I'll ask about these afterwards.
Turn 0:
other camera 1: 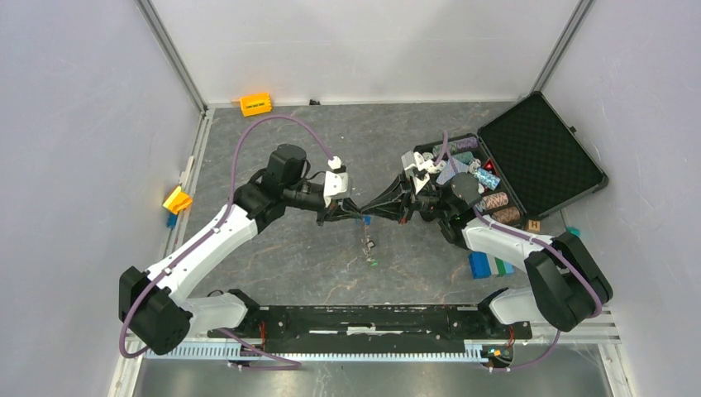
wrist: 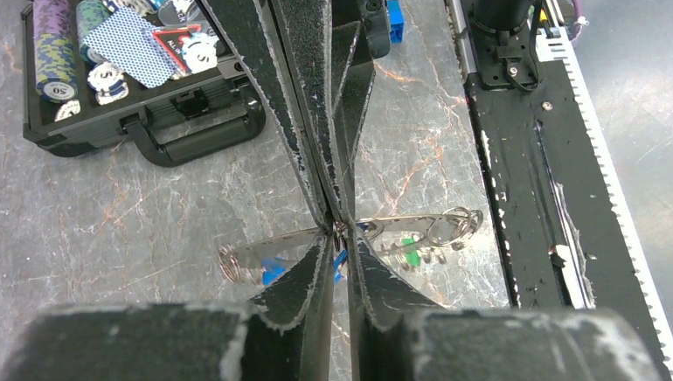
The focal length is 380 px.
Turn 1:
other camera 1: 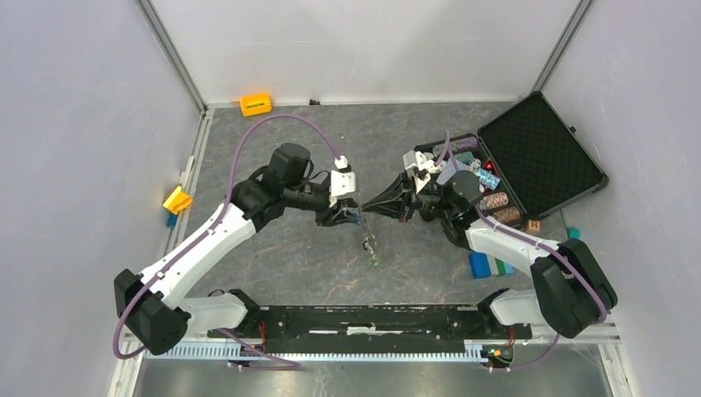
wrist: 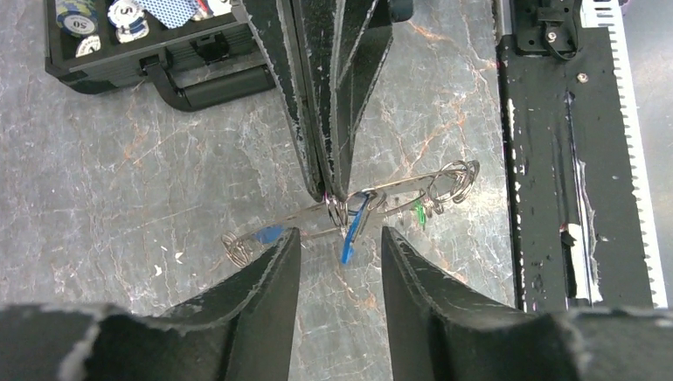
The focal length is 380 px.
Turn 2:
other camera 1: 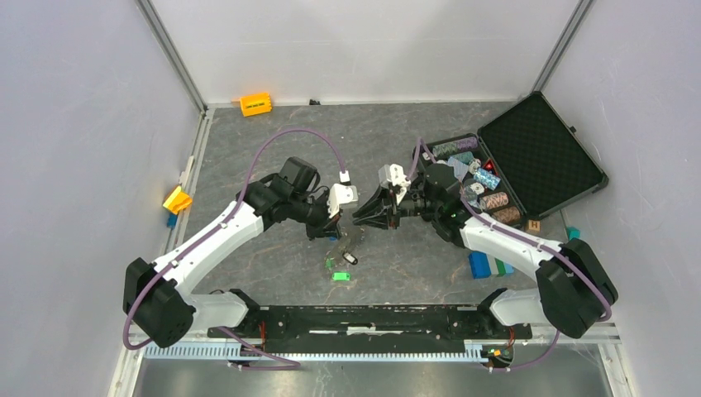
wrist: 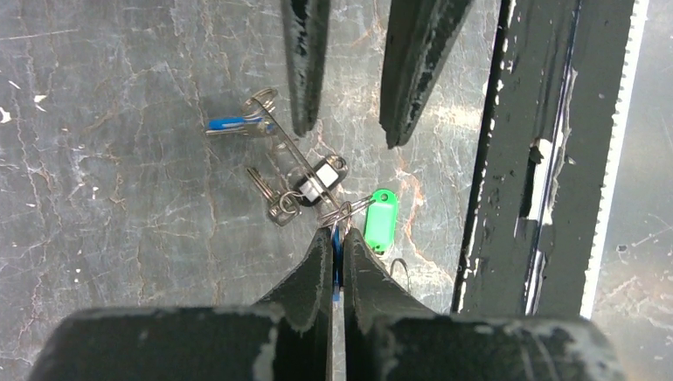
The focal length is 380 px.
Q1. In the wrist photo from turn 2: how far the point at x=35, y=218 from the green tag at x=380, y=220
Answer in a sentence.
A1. It's about 25.1 cm.

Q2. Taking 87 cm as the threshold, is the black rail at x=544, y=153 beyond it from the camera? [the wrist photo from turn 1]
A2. no

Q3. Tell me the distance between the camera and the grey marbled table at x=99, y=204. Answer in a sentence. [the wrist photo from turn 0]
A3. That's 41.4 cm.

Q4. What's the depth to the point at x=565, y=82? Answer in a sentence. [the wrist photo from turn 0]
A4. I'd say 42.2 cm.

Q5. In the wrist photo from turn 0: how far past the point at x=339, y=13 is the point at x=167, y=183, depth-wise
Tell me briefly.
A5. Looks like 27.6 cm.

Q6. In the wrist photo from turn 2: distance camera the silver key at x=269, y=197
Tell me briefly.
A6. Close to 29.1 cm.

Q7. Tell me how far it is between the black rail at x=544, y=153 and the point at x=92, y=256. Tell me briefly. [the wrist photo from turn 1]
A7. Roughly 47.6 cm in a straight line.

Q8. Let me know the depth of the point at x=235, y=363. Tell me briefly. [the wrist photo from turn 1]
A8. 6.1 cm.

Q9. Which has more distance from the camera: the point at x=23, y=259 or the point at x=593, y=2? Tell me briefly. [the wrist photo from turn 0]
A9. Looks like the point at x=593, y=2.

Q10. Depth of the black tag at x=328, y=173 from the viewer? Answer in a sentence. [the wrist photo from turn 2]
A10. That's 29.6 cm.

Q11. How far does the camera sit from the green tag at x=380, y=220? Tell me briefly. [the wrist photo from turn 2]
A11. Close to 30.4 cm.

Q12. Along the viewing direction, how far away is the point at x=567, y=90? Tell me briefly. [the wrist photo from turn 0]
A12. 41.9 cm or so.

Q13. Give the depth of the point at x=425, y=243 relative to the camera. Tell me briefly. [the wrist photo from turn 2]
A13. Depth: 31.0 cm.

